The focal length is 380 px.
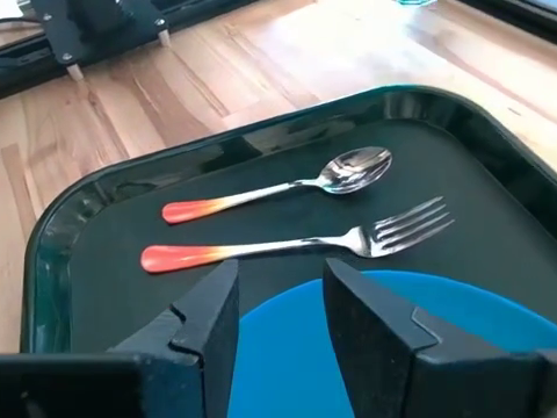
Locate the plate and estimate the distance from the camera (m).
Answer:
(475, 319), 0.214 m

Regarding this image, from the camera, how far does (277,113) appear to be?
0.35 meters

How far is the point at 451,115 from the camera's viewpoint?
0.32 meters

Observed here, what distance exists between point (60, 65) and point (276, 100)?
246mm

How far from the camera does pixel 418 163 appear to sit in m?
0.30

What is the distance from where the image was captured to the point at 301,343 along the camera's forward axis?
0.21 m

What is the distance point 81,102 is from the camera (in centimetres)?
37.2

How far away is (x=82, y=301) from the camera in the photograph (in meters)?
0.24

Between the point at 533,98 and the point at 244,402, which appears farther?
the point at 533,98

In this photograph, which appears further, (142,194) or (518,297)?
(142,194)

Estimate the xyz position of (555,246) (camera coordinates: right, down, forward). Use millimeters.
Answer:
(179, 24, 256)

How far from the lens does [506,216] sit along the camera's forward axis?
0.891ft

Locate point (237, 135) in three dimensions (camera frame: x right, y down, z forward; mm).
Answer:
(-33, -59, 300)

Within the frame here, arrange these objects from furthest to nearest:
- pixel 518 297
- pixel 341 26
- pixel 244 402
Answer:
pixel 341 26 → pixel 518 297 → pixel 244 402

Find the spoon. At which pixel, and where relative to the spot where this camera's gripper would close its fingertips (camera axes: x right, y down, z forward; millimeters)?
(276,191), offset (-4, -33, 176)

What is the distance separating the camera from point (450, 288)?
0.22 metres

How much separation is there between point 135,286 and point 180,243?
4.3 centimetres

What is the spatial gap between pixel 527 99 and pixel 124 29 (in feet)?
1.34

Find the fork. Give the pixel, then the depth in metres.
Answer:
[301, 246], 0.261 metres

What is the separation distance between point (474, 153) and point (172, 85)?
28.7cm
